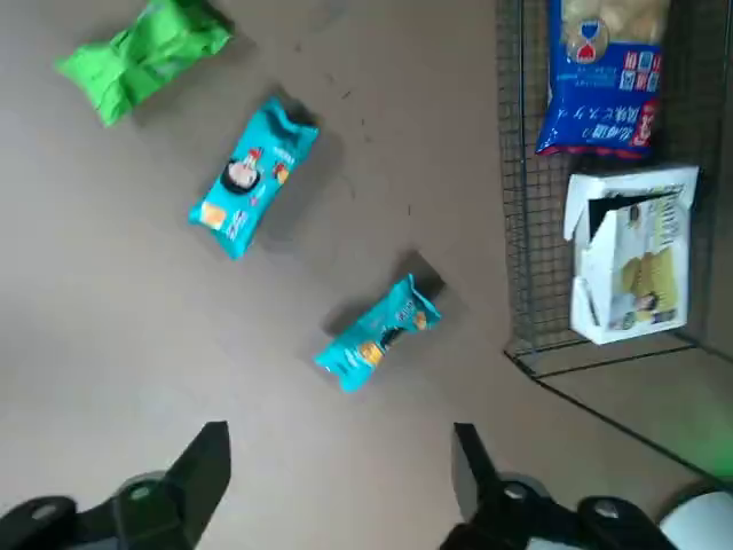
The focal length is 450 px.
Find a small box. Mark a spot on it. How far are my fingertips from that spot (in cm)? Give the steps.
Where the fingertips would meet: at (343, 432), depth ≈ 15.6 cm
Small box: at (628, 254), depth ≈ 39.1 cm
Ahead = object depth − fingertip depth = 39.1 − 15.6 = 23.5 cm
Right of the fingertips ≈ 23.9 cm
Down from the fingertips ≈ -7.4 cm
Distance = √(ahead² + right² + down²) = √(23.5² + 23.9² + (-7.4)²) = 34.3 cm
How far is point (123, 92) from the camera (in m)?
0.342
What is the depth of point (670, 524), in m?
0.531
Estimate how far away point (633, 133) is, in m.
0.382
